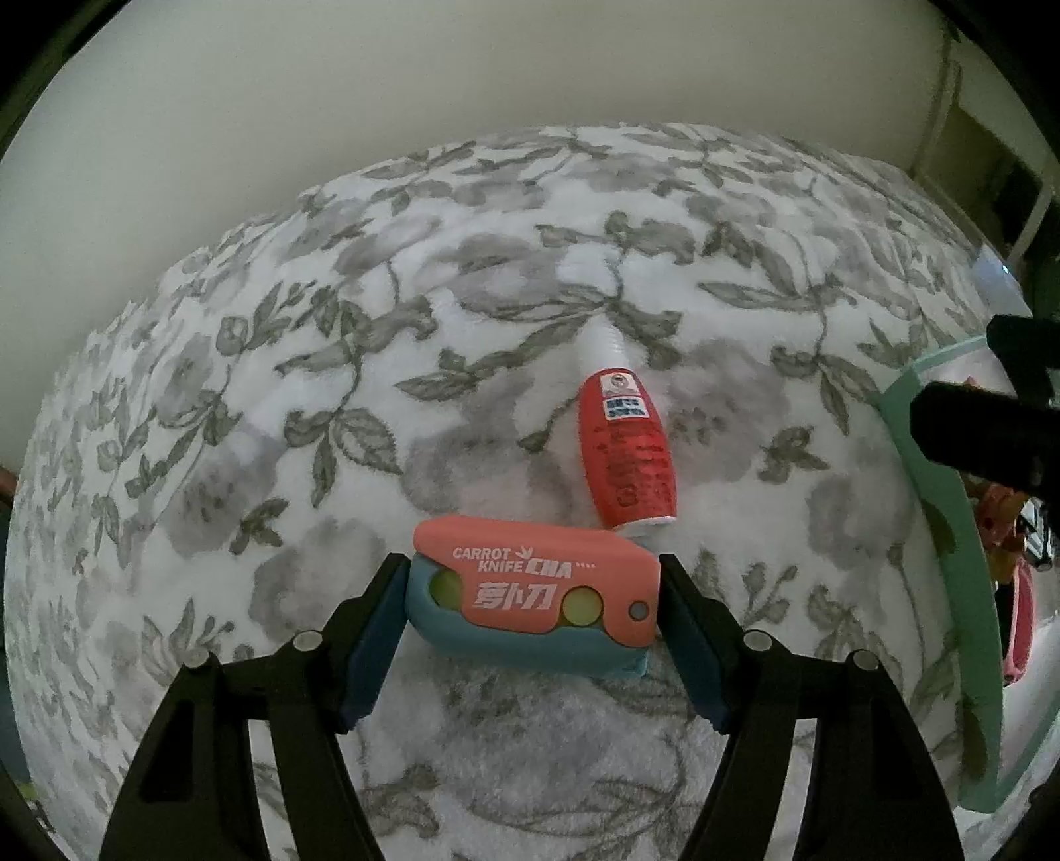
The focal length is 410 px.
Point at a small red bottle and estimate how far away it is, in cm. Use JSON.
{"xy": [627, 461], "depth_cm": 11.6}
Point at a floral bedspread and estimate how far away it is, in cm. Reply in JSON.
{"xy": [362, 365], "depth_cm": 16.1}
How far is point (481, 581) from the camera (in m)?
0.10
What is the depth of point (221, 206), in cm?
25.9
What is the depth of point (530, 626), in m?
0.10
